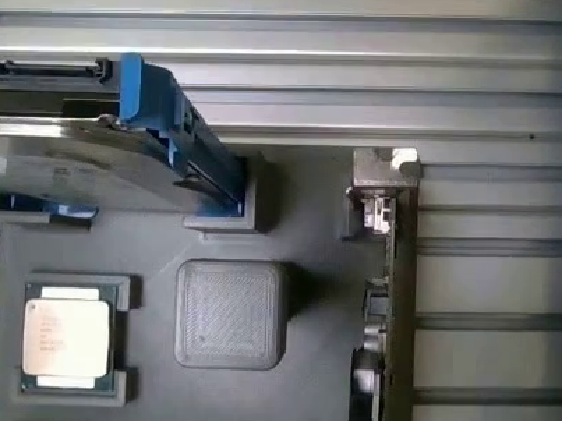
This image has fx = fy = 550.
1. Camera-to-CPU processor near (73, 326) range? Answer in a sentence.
By my estimate, the CPU processor near (73, 326) is 0.270 m from the camera.
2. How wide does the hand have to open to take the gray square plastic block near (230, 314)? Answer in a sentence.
Measured across, the gray square plastic block near (230, 314) comes to 0.029 m.
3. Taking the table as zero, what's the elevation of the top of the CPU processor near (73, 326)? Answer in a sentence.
The top of the CPU processor near (73, 326) is 0.021 m above the table.
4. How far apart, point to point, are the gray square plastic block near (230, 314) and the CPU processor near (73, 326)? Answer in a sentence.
The actual distance between the gray square plastic block near (230, 314) and the CPU processor near (73, 326) is close to 0.164 m.
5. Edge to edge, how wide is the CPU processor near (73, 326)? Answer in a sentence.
The real-world width of the CPU processor near (73, 326) is close to 0.047 m.
